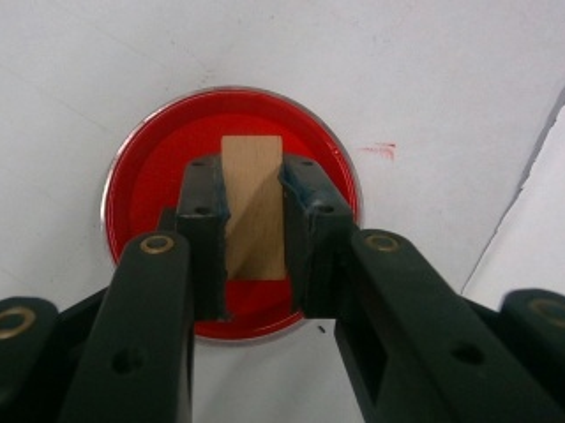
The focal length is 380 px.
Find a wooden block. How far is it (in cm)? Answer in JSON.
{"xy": [251, 154], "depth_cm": 9.5}
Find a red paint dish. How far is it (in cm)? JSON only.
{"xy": [179, 136], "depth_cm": 12.0}
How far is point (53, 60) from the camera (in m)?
0.14
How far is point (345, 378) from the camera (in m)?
0.12
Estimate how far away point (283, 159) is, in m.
0.10
